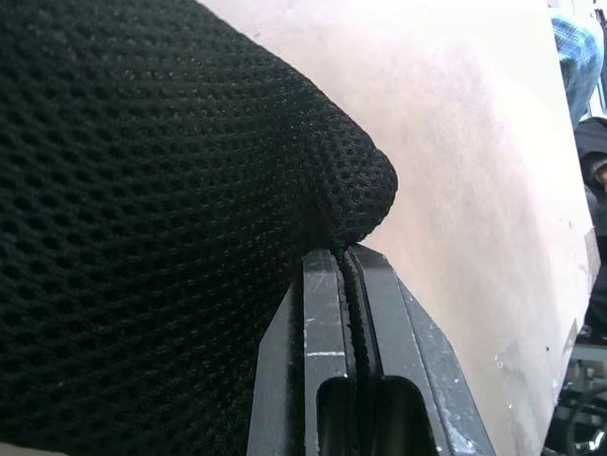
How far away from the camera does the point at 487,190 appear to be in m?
0.251

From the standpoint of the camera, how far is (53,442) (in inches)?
2.44

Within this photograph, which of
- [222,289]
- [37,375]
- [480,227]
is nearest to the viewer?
[37,375]

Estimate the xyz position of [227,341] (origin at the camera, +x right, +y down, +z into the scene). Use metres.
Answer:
(-0.017, 0.025, 0.087)

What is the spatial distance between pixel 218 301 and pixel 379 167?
5.4 cm

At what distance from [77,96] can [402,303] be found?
0.069m

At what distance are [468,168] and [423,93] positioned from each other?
5.9 cm

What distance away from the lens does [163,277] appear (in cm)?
7.7

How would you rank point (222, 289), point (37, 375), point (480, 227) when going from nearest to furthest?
1. point (37, 375)
2. point (222, 289)
3. point (480, 227)

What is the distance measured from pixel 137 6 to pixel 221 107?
25 mm

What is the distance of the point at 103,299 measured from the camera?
0.069 meters

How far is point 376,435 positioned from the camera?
0.202ft

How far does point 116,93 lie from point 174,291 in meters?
0.040

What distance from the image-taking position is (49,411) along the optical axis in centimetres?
6.2

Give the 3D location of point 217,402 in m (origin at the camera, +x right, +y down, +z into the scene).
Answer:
(-0.018, 0.037, 0.082)

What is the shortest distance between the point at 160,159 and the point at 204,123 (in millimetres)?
14

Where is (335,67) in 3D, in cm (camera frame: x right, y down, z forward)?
(1.2, -6.1, 14.8)

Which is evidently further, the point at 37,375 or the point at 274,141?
the point at 274,141

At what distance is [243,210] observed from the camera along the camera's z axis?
0.091m

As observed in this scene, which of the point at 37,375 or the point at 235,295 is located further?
the point at 235,295

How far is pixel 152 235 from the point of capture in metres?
0.076

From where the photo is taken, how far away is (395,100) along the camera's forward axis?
0.181 metres
